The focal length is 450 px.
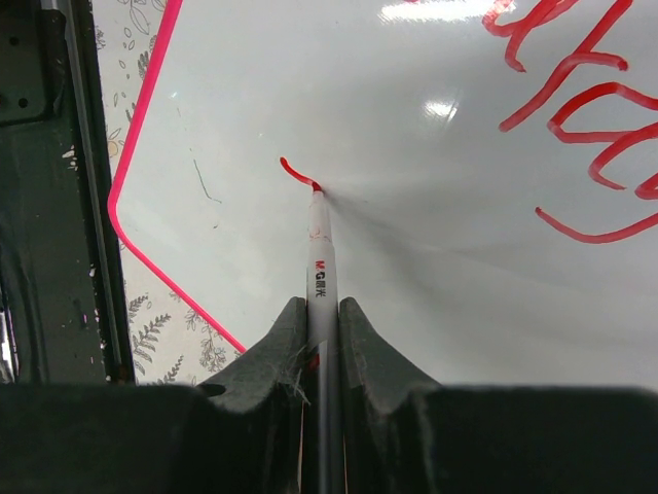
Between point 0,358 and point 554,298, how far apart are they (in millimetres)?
334

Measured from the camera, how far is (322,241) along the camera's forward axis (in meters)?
0.153

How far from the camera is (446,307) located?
0.600 feet

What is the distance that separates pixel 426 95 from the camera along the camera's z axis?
14.3 centimetres

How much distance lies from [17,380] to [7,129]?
6.63 inches

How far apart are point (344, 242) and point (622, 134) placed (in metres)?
0.104

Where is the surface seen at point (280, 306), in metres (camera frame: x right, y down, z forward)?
(-0.025, 0.031, 0.230)

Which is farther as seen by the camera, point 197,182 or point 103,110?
point 103,110

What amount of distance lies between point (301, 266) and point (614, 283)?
124 millimetres

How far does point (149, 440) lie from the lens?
3.1cm

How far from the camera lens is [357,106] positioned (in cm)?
15.6

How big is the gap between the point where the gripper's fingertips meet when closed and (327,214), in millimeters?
37

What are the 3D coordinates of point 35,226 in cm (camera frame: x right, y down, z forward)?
(-19.7, -1.3, 29.4)

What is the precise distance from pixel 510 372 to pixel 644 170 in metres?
0.095

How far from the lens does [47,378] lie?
0.973 ft

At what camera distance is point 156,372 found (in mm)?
299

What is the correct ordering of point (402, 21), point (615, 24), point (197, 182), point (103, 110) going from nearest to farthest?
1. point (615, 24)
2. point (402, 21)
3. point (197, 182)
4. point (103, 110)

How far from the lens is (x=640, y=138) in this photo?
125 mm

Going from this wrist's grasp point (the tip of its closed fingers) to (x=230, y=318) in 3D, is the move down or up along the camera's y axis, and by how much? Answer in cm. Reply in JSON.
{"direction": "down", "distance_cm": 2.1}

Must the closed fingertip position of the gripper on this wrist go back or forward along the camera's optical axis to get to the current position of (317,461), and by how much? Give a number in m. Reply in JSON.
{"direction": "back", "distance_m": 0.056}

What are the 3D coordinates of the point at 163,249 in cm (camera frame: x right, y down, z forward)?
(-9.3, 0.1, 24.9)

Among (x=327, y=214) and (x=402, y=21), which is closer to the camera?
(x=402, y=21)

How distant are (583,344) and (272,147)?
0.141m

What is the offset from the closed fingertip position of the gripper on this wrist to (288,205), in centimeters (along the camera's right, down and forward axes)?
(-1.6, -3.8, 4.4)

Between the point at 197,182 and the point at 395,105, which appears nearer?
the point at 395,105

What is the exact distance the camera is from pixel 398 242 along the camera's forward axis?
17.7 centimetres

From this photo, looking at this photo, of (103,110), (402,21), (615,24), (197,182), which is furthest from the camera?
(103,110)
